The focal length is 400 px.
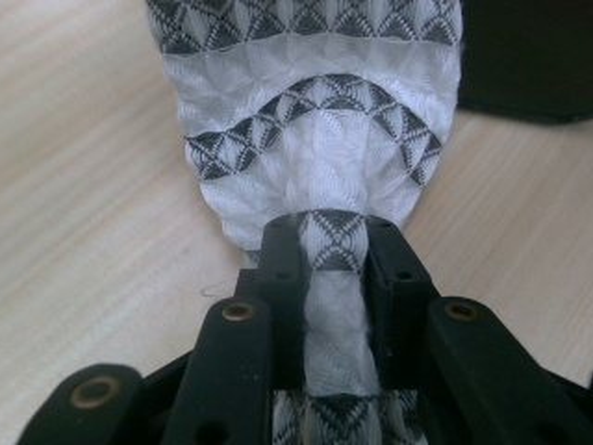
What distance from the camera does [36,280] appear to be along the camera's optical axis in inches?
4.46

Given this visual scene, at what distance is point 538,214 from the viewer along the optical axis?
0.14m

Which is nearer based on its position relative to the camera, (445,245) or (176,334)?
(176,334)

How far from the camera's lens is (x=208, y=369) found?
57mm

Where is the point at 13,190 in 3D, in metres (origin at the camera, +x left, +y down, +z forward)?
(0.086, -0.010, 0.120)

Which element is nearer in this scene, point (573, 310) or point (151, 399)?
point (151, 399)

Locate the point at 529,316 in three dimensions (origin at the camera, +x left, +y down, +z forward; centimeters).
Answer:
(-7.7, 3.1, 13.3)

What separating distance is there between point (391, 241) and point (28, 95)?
0.409ft

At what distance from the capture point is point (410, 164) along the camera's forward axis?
10.5cm

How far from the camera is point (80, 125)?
129mm

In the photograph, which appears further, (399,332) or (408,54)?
(408,54)

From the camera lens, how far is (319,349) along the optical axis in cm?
8.0

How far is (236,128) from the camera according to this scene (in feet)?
0.33

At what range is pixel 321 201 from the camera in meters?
0.09

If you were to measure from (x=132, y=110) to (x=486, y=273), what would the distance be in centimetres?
13.0

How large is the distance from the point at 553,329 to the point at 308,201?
0.331 feet

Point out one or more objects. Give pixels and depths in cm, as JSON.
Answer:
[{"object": "patterned cloth", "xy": [314, 139], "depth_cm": 9.5}]

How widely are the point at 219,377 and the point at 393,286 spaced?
35mm
